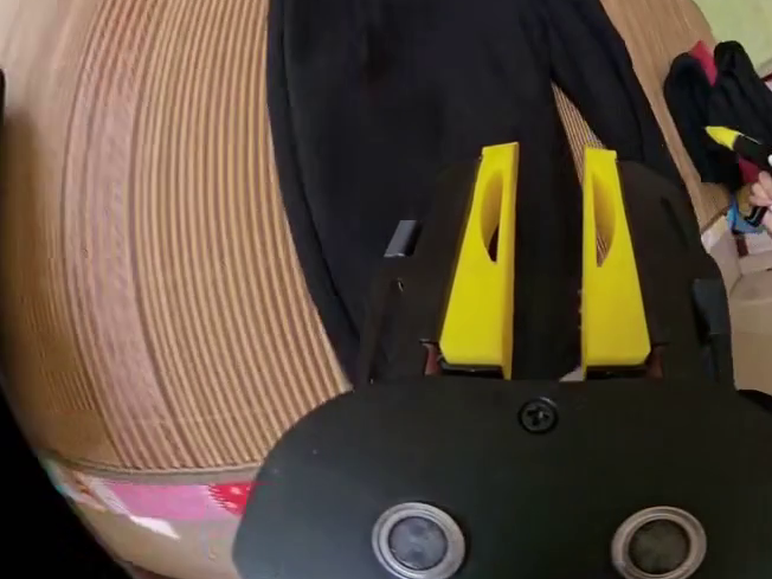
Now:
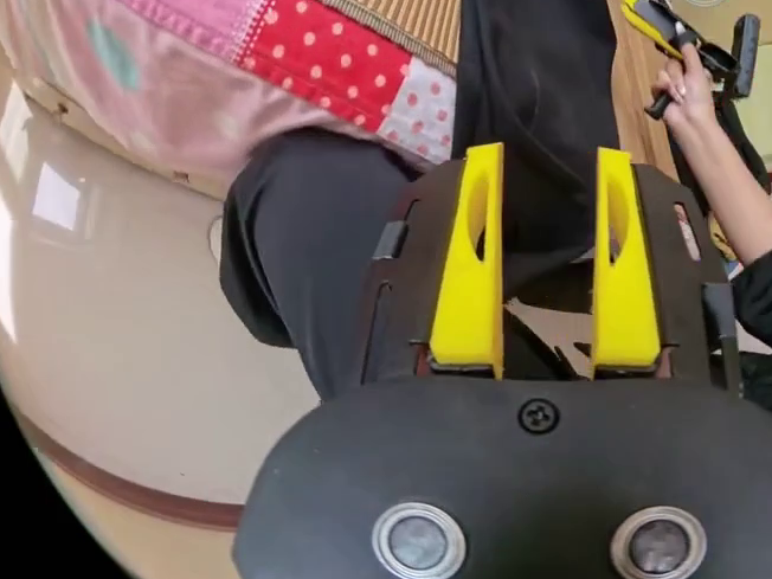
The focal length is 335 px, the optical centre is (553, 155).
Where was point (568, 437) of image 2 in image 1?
on the gripper
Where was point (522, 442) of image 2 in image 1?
on the gripper
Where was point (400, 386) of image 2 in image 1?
on the gripper
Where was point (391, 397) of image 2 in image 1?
on the gripper
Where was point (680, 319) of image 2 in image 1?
on the gripper
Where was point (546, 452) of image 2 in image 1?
on the gripper
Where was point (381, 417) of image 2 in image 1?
on the gripper
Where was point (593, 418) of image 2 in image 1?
on the gripper
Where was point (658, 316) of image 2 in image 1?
on the gripper
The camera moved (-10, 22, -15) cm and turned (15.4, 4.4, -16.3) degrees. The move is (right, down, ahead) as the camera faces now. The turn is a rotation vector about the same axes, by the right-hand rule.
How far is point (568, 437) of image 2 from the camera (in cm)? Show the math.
In image 1: it moves with the camera, so can't triangulate
Depth ≈ 4.3 cm
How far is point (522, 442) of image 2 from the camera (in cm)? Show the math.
In image 1: it moves with the camera, so can't triangulate
Depth ≈ 4.2 cm
